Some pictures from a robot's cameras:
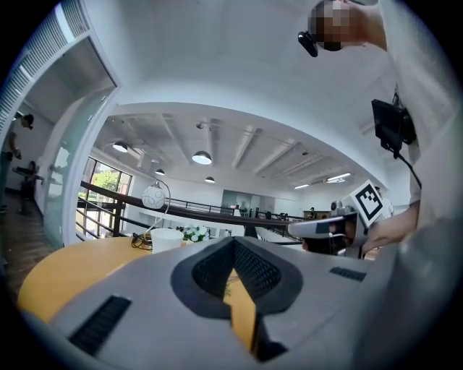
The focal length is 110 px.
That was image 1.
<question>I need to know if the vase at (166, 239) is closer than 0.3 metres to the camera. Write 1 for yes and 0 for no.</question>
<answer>1</answer>
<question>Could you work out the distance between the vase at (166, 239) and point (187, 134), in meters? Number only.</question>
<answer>4.00</answer>
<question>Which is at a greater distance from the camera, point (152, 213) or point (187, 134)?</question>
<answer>point (152, 213)</answer>
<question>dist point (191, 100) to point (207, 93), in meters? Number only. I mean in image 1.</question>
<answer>0.21</answer>
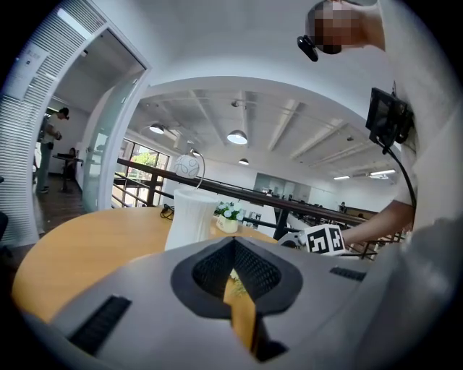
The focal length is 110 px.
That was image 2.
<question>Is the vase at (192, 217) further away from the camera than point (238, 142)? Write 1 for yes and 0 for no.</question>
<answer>0</answer>
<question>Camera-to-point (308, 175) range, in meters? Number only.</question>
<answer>5.25</answer>
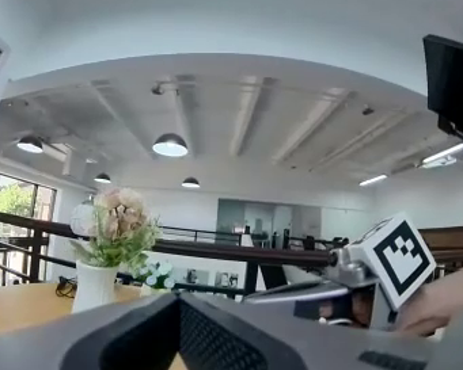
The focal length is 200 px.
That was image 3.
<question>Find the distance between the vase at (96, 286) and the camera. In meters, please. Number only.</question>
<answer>0.25</answer>
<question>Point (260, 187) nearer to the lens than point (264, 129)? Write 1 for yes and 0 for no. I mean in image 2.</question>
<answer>0</answer>
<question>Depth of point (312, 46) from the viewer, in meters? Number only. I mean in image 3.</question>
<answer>1.19</answer>
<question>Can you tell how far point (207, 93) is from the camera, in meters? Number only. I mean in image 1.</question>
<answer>1.04</answer>
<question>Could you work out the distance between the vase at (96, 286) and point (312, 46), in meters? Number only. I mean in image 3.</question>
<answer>1.58</answer>
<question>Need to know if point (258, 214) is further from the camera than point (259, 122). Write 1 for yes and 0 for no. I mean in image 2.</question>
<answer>1</answer>
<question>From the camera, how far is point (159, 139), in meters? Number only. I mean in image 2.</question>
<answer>3.93</answer>
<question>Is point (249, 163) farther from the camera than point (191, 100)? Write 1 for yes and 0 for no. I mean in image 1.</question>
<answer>1</answer>
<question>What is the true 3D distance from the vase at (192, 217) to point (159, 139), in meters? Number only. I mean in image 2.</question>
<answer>5.19</answer>
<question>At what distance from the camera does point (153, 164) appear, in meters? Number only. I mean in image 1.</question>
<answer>5.03</answer>
